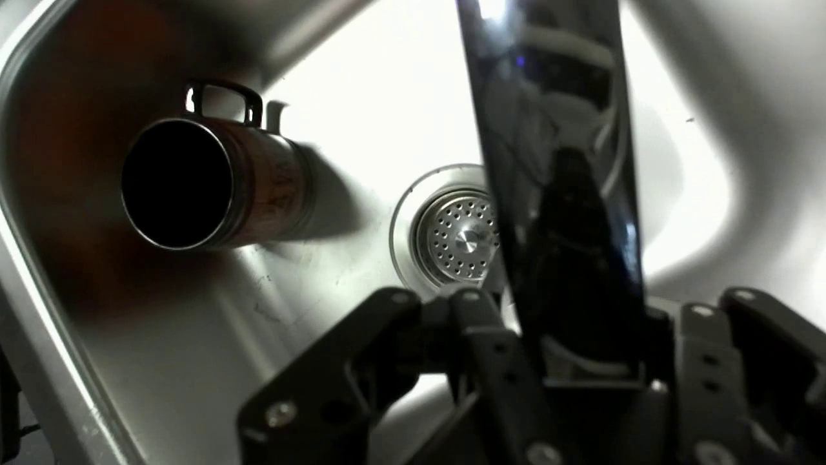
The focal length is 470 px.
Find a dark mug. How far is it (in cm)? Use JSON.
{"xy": [216, 175], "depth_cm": 31.8}
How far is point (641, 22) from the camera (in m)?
0.333
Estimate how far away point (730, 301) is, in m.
0.122
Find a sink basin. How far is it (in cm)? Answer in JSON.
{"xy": [150, 333], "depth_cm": 34.3}
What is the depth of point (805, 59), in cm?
24.8
